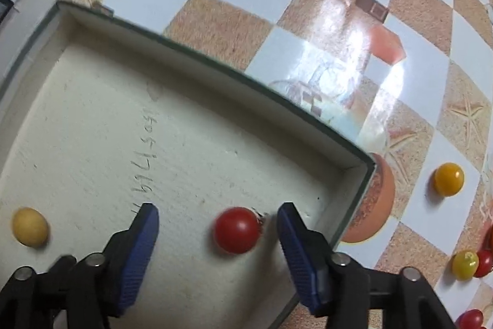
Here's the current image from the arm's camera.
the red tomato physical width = 23 mm
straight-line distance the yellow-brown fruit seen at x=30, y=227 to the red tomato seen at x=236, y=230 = 121 mm
